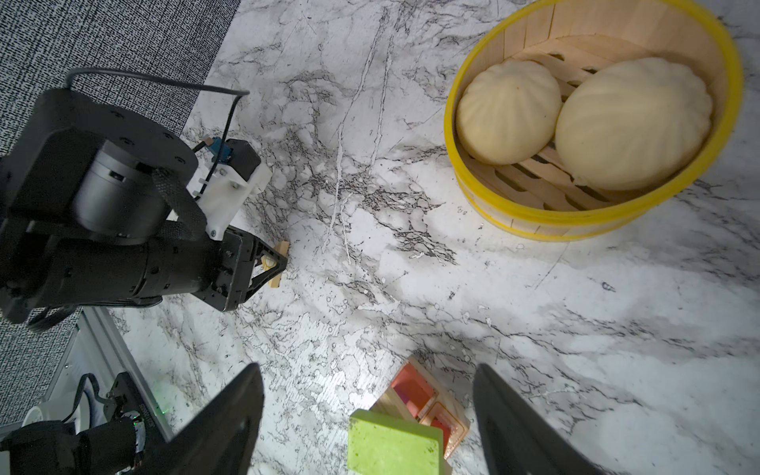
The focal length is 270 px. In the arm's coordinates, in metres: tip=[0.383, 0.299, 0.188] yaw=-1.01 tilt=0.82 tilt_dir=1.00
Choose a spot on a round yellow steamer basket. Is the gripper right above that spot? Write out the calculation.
Round yellow steamer basket: pixel (576, 37)
Spot straight below the gripper: (444, 331)
Error right in the picture ≈ 0.129 m
Error up in the picture ≈ 0.219 m
Picture right, in the arm's axes = (cos(yaw), sin(yaw)) = (cos(-1.01), sin(-1.01)) = (0.532, -0.847)
Picture up, in the arm's axes = (-sin(yaw), cos(yaw)) = (0.847, 0.532)
Move = error right × picture right + error up × picture up = 0.129 × (0.532, -0.847) + 0.219 × (0.847, 0.532) = (0.254, 0.007) m
New position = tip + move = (0.383, 0.299) + (0.254, 0.007) = (0.637, 0.306) m
Length of the move = √(0.254² + 0.007²) = 0.254 m
Lined up (within 0.02 m)? 0.254 ≥ 0.02, so no
